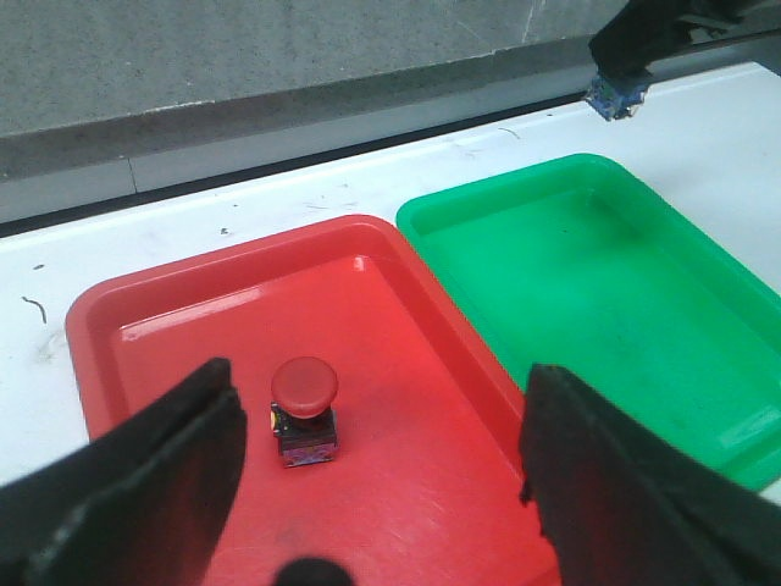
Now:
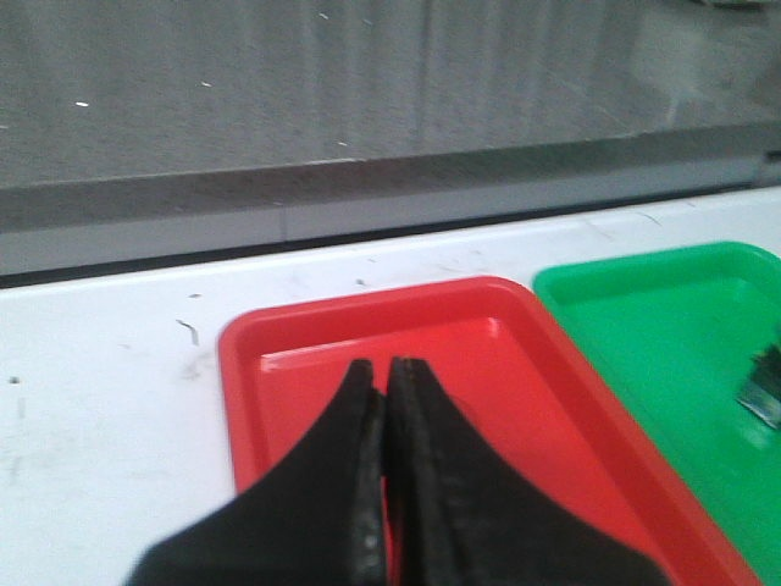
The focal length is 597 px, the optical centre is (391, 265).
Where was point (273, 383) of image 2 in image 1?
[136, 355]
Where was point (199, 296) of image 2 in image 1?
[43, 266]
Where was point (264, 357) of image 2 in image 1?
[123, 328]
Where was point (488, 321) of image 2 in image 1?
[356, 259]
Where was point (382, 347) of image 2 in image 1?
[249, 300]
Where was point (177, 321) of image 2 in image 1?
[22, 298]
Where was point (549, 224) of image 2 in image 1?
[417, 148]
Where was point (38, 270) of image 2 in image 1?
out of view
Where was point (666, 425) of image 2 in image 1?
[518, 344]
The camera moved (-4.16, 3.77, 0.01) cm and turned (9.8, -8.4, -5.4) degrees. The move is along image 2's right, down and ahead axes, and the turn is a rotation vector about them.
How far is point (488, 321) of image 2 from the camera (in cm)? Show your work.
In image 1: (356, 259)
Lens distortion: small
Corrected for the turn = (356, 259) rotated by (-9.8, 8.4, 5.4) degrees = (440, 363)
Parallax in x = 440 − 488 = -48 px
Pixels from centre = 440 − 391 = 49 px
Depth = (focal length × move right − pixels from centre × move ahead) / parallax = (597 × (-4.16) − 49 × 0.01) / (-48) = (-2483.52 − 0.49) / (-48) = -2484.01 / (-48) = 51.8 cm
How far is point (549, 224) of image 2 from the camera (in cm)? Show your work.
In image 1: (417, 148)
Lens distortion: small
Corrected for the turn = (417, 148) rotated by (-9.8, 8.4, 5.4) degrees = (511, 258)
Parallax in x = 511 − 549 = -38 px
Pixels from centre = 511 − 391 = 120 px
Depth = (focal length × move right − pixels from centre × move ahead) / parallax = (597 × (-4.16) − 120 × 0.01) / (-38) = (-2483.52 − 1.2) / (-38) = -2484.72 / (-38) = 65.4 cm
